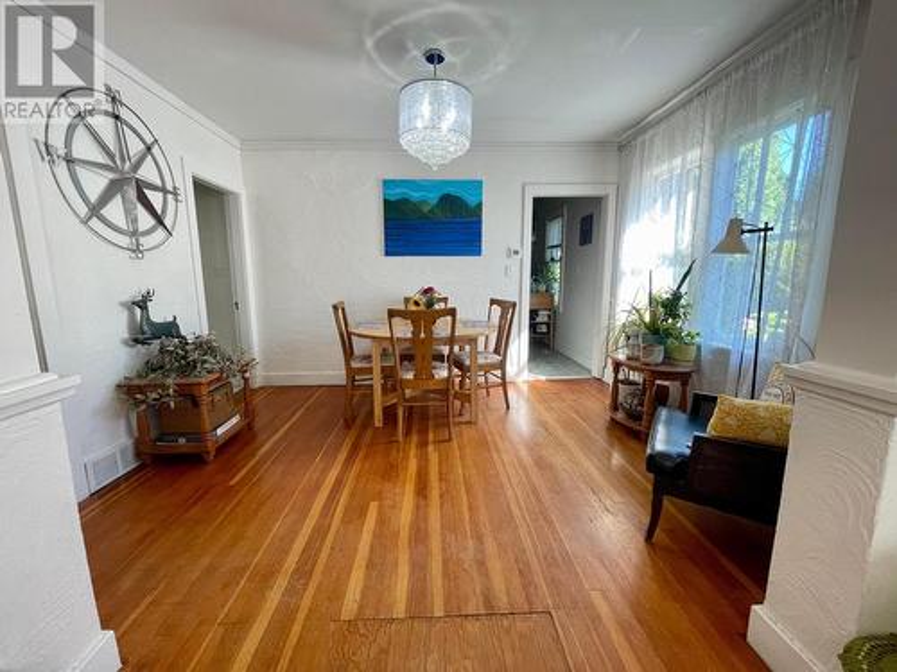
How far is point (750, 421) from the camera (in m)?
1.420
